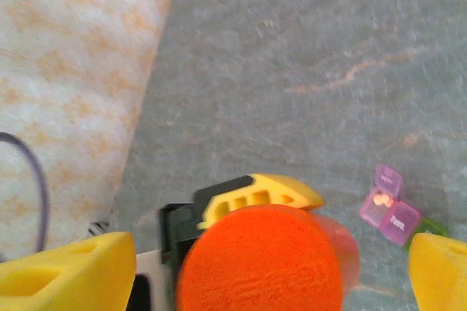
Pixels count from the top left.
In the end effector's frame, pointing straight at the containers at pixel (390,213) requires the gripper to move down.
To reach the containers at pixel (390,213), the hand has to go right.
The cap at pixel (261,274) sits 1.2 centimetres from the gripper's fingertips.
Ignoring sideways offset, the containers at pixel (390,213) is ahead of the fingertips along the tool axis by 20.3 centimetres.
